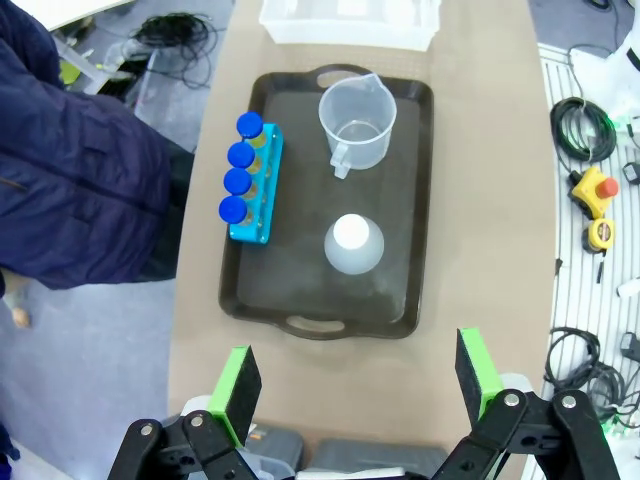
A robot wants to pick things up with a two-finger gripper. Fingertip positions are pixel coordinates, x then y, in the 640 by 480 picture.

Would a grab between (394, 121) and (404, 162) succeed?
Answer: No

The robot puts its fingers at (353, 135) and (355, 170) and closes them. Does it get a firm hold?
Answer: Yes

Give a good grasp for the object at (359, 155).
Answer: [[370, 125], [382, 167]]

